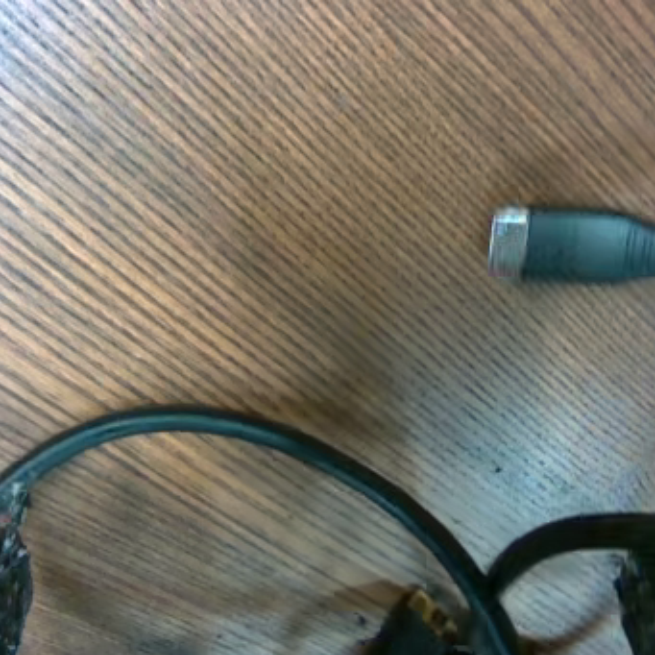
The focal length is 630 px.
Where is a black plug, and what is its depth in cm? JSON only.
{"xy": [554, 242], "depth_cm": 13.3}
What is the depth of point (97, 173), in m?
0.11
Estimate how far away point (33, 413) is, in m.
0.12
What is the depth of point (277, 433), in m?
0.14
